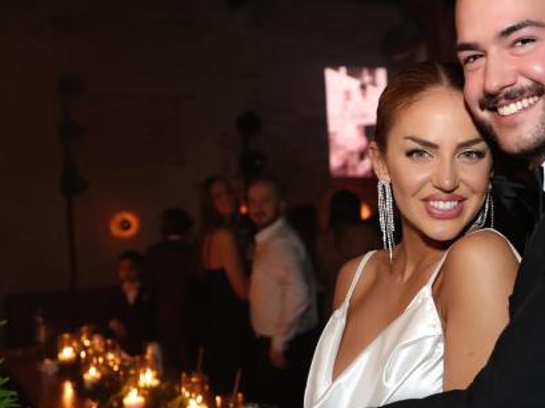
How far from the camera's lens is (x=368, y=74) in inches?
443

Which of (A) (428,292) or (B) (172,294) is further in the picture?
(B) (172,294)

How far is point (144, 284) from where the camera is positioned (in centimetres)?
723

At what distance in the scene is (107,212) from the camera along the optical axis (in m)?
9.55

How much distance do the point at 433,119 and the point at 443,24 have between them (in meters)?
5.00

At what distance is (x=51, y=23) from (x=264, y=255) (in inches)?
193

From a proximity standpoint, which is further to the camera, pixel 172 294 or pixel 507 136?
pixel 172 294

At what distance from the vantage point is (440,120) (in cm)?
191

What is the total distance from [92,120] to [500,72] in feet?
27.0

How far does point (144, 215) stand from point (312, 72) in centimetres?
266

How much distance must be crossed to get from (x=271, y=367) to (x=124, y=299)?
2.39 m

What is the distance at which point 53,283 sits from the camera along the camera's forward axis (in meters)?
9.25

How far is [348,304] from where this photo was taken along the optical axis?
7.39 feet

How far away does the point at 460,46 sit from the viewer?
1679 millimetres

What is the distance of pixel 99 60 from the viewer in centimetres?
967

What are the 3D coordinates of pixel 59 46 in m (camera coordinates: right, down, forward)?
(-2.16, -1.59, 9.48)

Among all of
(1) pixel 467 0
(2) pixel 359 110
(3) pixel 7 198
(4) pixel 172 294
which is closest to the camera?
(1) pixel 467 0

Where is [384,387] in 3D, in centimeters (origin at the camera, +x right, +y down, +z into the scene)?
(22, 36, 180)

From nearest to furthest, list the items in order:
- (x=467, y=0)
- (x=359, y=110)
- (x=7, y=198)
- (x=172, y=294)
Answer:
1. (x=467, y=0)
2. (x=172, y=294)
3. (x=7, y=198)
4. (x=359, y=110)

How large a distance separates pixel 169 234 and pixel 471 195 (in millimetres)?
4941

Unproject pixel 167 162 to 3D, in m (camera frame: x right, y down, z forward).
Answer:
(-1.12, -0.44, 9.91)

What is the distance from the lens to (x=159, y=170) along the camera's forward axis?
32.4ft

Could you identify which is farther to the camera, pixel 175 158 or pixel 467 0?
pixel 175 158
